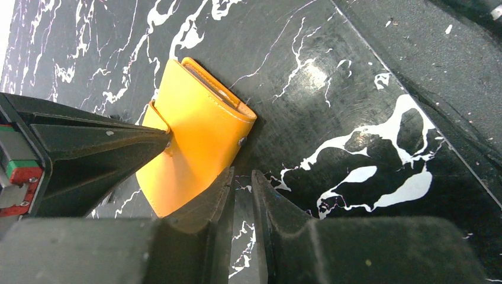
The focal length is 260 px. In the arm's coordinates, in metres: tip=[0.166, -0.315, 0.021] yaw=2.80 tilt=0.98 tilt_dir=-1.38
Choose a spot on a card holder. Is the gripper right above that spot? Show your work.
Card holder: pixel (196, 110)
Where the gripper would land: (250, 172)
Offset right in the image ~ -0.030 m
Offset up in the image ~ 0.038 m
Image right, in the arm's axes = (cos(yaw), sin(yaw)) = (cos(2.80), sin(2.80)) = (-0.942, 0.335)
Image up, in the arm's axes = (-sin(yaw), cos(yaw)) = (-0.335, -0.942)
Move = offset right * image right + offset up * image up = -0.030 * (-0.942, 0.335) + 0.038 * (-0.335, -0.942) = (0.016, -0.046) m
Goal = tip + move = (0.166, -0.315) + (0.016, -0.046) = (0.182, -0.361) m
Distance to move = sqrt(0.016**2 + (-0.046)**2) = 0.049 m
Lined up (within 0.02 m)? 0.049 >= 0.02, so no
